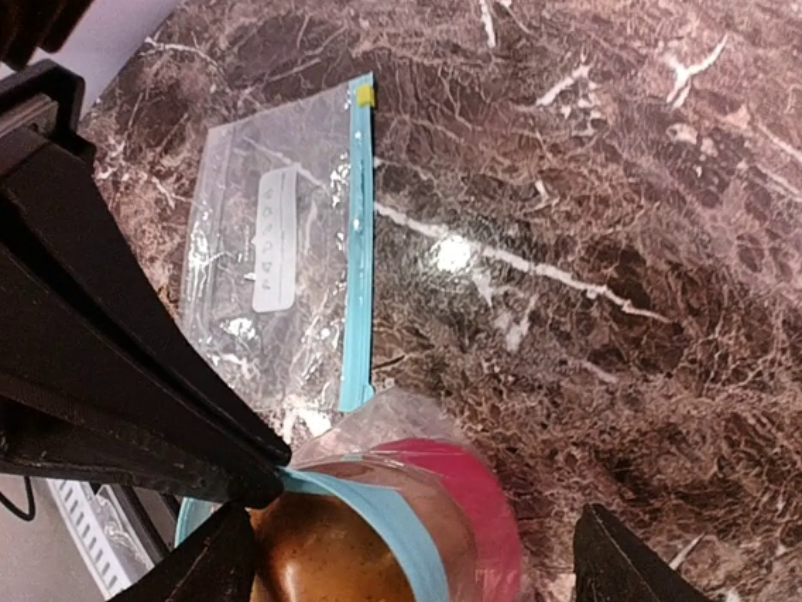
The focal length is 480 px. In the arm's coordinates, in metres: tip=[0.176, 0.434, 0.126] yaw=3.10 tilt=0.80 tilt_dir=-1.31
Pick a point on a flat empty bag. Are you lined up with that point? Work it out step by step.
Flat empty bag: at (278, 245)
Spot straight below the gripper: (415, 534)
Offset right in the picture ~ -0.117 m
Offset up in the picture ~ 0.128 m
Picture right, in the arm's axes = (cos(yaw), sin(yaw)) = (cos(3.10), sin(3.10)) = (-0.999, 0.042)
Picture up, in the arm's axes = (-sin(yaw), cos(yaw)) = (-0.042, -0.999)
Move = offset right * picture right + offset up * picture up = -0.117 * (-0.999, 0.042) + 0.128 * (-0.042, -0.999) = (0.112, -0.133) m
Target = tip + move = (0.176, 0.434) + (0.112, -0.133) = (0.288, 0.301) m
Distance to move = sqrt(0.112**2 + (-0.133)**2) = 0.174 m
Lined up (within 0.02 m)? 0.174 >= 0.02, so no
